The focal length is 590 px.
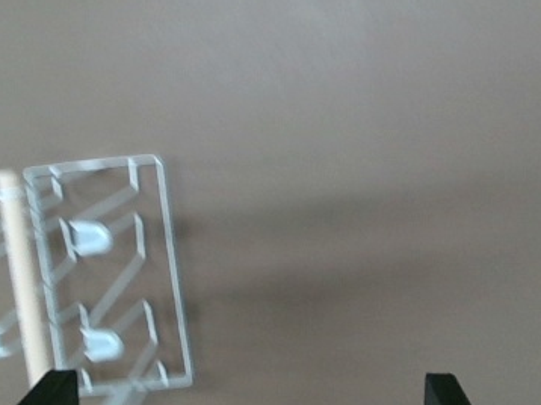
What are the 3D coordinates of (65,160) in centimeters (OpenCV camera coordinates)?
(-19.4, -4.0, 56.0)

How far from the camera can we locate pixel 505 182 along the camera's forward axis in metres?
0.538

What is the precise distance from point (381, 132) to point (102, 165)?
26.4cm

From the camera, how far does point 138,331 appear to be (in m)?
0.594

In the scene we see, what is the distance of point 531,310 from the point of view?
1.843 feet

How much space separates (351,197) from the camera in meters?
0.550

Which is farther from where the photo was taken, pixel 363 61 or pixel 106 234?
pixel 363 61

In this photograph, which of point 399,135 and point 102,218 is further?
point 102,218

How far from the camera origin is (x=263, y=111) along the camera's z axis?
0.539 meters

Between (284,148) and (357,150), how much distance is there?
0.221ft

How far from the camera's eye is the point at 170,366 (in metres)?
0.598

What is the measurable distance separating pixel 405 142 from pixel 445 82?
0.065m

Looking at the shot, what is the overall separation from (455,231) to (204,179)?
0.242 metres

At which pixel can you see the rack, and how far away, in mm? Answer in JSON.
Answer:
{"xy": [108, 277], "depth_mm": 586}

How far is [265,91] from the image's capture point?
53.5 cm

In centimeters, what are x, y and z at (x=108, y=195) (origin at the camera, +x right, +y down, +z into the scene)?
(-15.5, -0.7, 56.6)

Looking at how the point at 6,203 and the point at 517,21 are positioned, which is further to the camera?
the point at 517,21

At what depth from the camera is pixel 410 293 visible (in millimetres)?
565
